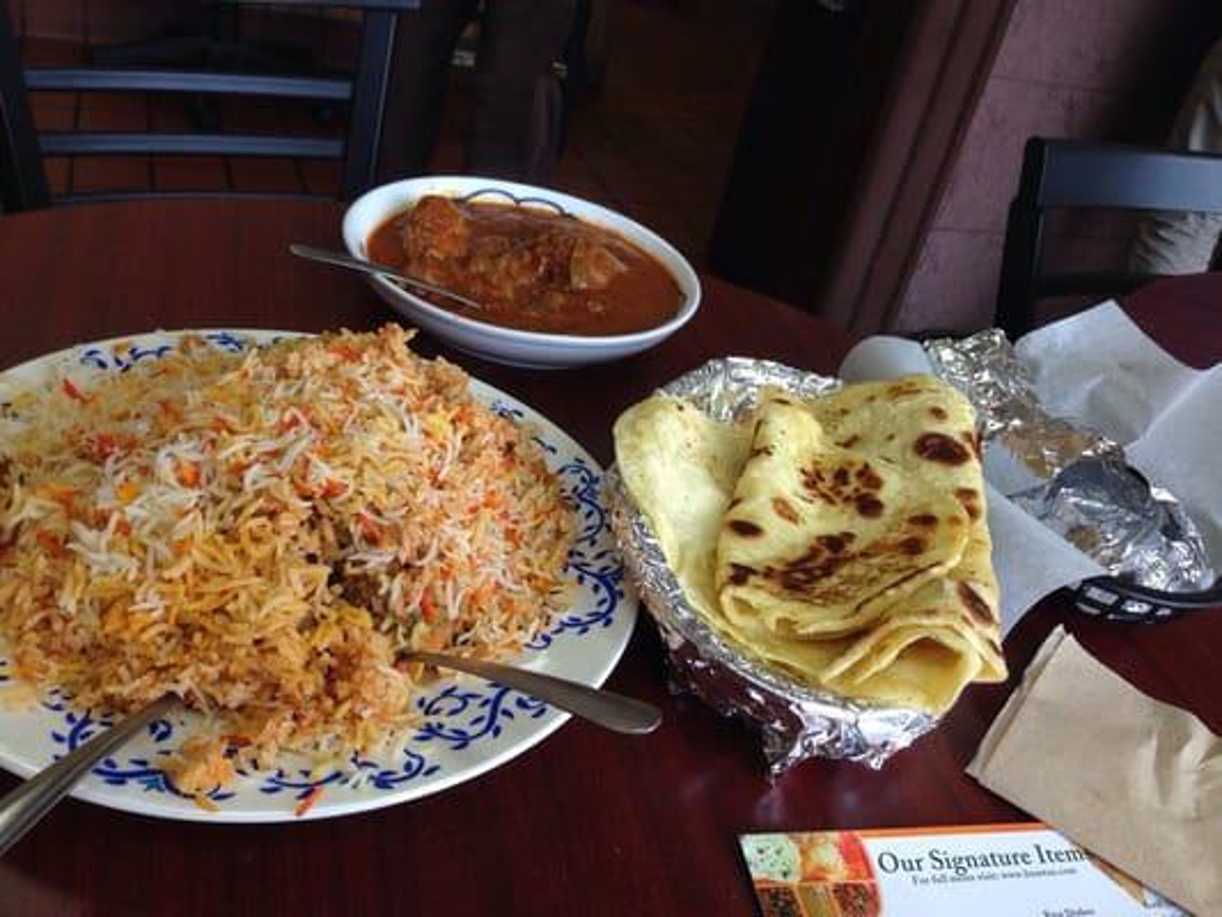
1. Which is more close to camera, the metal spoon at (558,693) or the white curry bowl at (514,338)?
The metal spoon
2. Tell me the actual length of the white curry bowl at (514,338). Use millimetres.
~198mm
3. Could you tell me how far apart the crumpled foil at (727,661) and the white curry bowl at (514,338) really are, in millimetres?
~251mm
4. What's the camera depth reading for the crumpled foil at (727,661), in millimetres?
~666mm
